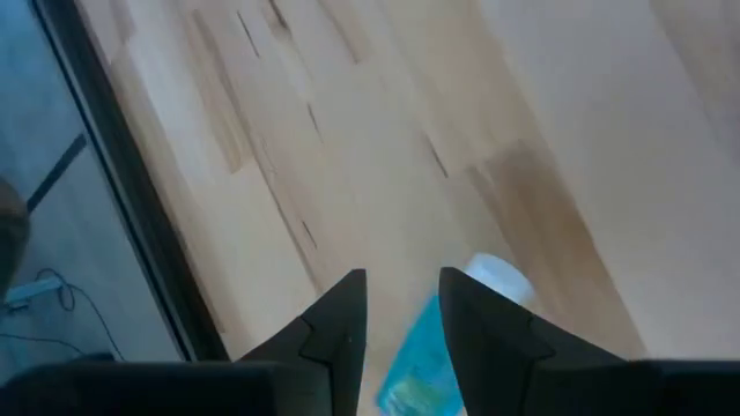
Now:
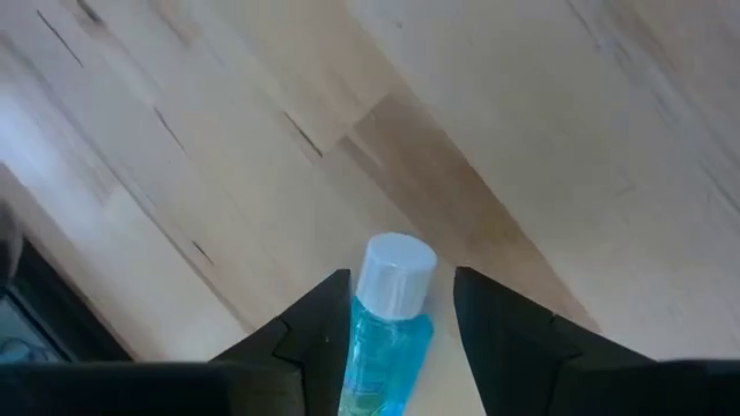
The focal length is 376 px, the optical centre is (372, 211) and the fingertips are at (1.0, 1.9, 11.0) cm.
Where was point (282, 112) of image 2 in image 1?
[424, 135]
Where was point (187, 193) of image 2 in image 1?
[313, 179]
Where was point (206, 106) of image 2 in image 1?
[355, 113]
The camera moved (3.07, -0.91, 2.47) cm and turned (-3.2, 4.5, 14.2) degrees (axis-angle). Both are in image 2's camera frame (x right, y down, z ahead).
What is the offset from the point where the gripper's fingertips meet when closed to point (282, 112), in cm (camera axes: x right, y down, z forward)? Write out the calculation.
Same point in image 1: (424, 135)
Lens distortion: small
Without the rotation = (424, 135) rotated by (3.2, -4.5, -14.2) degrees = (372, 107)
Shift in x = 372 - 282 = 90 px
Pixels from centre = 372 - 372 = 0 px
Depth = (focal length * move right - pixels from centre * move ahead) / shift = (376 * 3.07 - 0 * 2.47) / 90 = (1154.32 - 0) / 90 = 1154.32 / 90 = 12.8 cm
Right of the camera = (x - centre x) * depth / focal length = (282 - 372) * 12.8 / 376 = -3.1 cm
Down from the camera = (y - centre y) * depth / focal length = (112 - 211) * 12.8 / 376 = -3.4 cm
From the fingertips = (right, down, depth) - fingertips = (-3.1, -3.4, 12.8) - (1.0, 1.9, 11.0) = (-4.1, -5.3, 1.8) cm
Would closing now pinch that exact spot? no
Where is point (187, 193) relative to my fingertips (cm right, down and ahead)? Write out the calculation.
Same point in image 1: (313, 179)
Lens distortion: small
Without the rotation = (313, 179) rotated by (3.2, -4.5, -14.2) degrees = (273, 177)
Shift in x = 273 - 187 = 86 px
Pixels from centre = 273 - 372 = -99 px
Depth = (focal length * move right - pixels from centre * move ahead) / shift = (376 * 3.07 - (-99) * 2.47) / 86 = (1154.32 - (-244.53)) / 86 = 1398.85 / 86 = 16.3 cm
Right of the camera = (x - centre x) * depth / focal length = (187 - 372) * 16.3 / 376 = -8.0 cm
Down from the camera = (y - centre y) * depth / focal length = (193 - 211) * 16.3 / 376 = -0.8 cm
From the fingertips = (right, down, depth) - fingertips = (-8.0, -0.8, 16.3) - (1.0, 1.9, 11.0) = (-9.0, -2.7, 5.3) cm
Would closing now pinch that exact spot? no
